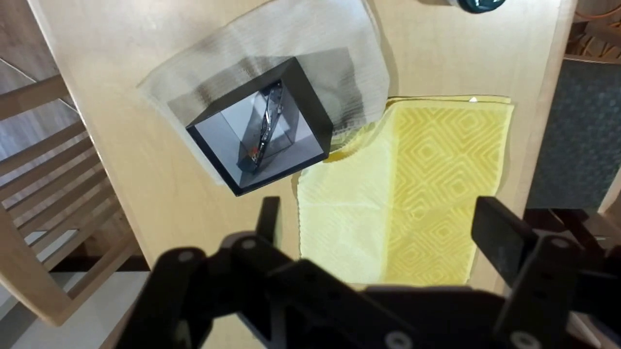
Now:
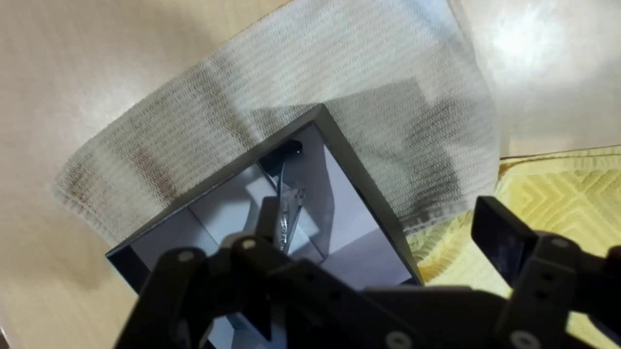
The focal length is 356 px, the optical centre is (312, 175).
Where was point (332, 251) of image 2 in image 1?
[296, 140]
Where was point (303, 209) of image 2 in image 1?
[281, 115]
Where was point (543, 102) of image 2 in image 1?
[417, 67]
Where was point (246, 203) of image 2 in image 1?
[250, 108]
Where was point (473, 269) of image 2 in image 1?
[373, 157]
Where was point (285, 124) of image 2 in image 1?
[273, 66]
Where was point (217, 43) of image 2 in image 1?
[237, 15]
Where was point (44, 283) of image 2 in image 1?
[132, 145]
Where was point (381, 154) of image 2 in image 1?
[326, 88]
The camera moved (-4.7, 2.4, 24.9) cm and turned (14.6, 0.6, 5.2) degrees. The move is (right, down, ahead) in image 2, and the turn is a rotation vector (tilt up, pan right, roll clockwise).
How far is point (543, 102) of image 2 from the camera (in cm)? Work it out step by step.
In image 1: (417, 67)
Lens distortion: small
With the camera's turn undone = (417, 67) rotated by (-14.6, -0.6, -5.2) degrees = (403, 153)
Shift in x = 403 − 543 = -140 px
Pixels from centre = 403 − 312 = 91 px
Depth = (focal length × move right − pixels from centre × move ahead) ÷ shift = (356 × (-4.7) − 91 × 24.9) ÷ (-140) = (-1673.2 − 2265.9) ÷ (-140) = -3939.1 ÷ (-140) = 28.1 cm
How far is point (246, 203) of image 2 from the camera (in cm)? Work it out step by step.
In image 1: (250, 108)
Lens distortion: small
With the camera's turn undone = (250, 108) rotated by (-14.6, -0.6, -5.2) degrees = (245, 205)
Shift in y = 205 − 203 = 2 px, too small to triangulate
Depth ≈ 31.6 cm
